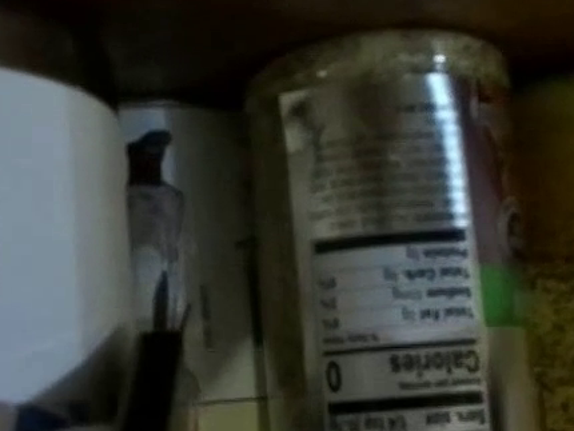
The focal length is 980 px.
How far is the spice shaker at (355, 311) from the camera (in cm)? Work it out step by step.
True span: about 5.2 cm
Opposite edges: (261, 320), (529, 297)
Span in pixels = sqrt((529 - 261)^2 + (320 - 297)^2) = 269 px
Distance = focal length * true span / span in pixels = 980 * 5.2 / 269 = 18.9 cm
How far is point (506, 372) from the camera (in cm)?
17.9
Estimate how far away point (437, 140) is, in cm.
18.3
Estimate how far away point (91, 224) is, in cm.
14.6
